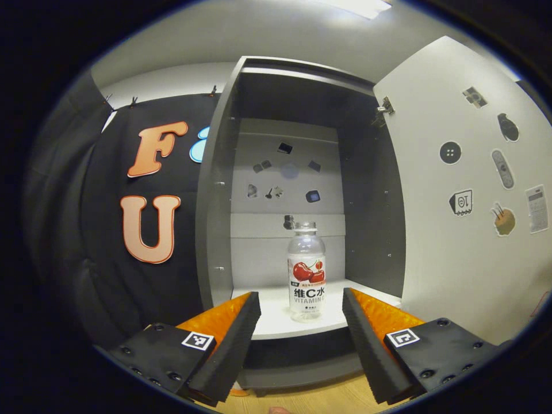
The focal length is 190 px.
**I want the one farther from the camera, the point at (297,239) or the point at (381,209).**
The point at (381,209)

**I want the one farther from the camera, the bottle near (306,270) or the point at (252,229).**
The point at (252,229)

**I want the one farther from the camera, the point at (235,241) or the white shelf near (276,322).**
The point at (235,241)

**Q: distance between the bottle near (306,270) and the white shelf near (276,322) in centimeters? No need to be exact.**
12 cm

